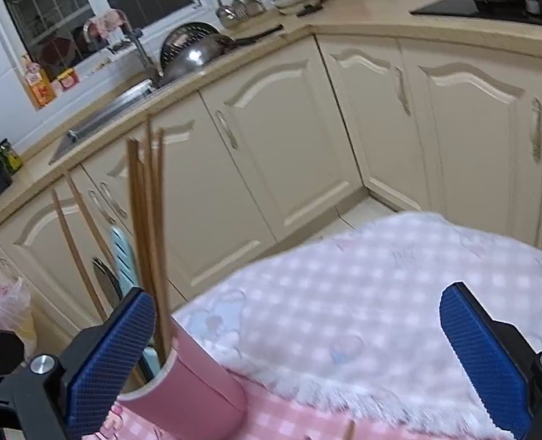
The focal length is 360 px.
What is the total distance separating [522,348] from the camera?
0.070 metres

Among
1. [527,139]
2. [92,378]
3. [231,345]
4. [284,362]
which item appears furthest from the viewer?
[527,139]

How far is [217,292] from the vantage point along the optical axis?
1.351 ft

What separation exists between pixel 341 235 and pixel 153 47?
4.656ft

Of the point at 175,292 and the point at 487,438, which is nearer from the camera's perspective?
the point at 487,438

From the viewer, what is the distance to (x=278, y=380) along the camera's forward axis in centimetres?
29.3

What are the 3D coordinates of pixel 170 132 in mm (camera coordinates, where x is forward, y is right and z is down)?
(1043, -310, -263)

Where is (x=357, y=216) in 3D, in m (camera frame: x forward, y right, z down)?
(1.452, 0.356, -0.011)

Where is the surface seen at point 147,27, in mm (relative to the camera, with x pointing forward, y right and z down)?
(1394, -583, -859)

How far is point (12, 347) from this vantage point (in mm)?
123

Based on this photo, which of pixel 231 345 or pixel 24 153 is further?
pixel 24 153

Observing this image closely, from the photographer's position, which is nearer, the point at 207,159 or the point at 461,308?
the point at 461,308

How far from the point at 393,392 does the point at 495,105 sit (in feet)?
2.078

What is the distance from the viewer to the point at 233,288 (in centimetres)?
40.7

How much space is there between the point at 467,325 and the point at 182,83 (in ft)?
3.515

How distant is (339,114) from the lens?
126.4 cm

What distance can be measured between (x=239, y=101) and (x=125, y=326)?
107.4 centimetres

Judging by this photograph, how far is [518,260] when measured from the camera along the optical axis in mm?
271

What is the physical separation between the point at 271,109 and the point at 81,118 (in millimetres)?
880

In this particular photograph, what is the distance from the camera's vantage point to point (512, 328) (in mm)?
78

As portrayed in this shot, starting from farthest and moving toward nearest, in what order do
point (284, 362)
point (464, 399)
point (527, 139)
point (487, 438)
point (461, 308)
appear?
point (527, 139) → point (284, 362) → point (464, 399) → point (487, 438) → point (461, 308)

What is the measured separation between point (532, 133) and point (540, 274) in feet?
1.492

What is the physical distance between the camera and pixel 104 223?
1078mm
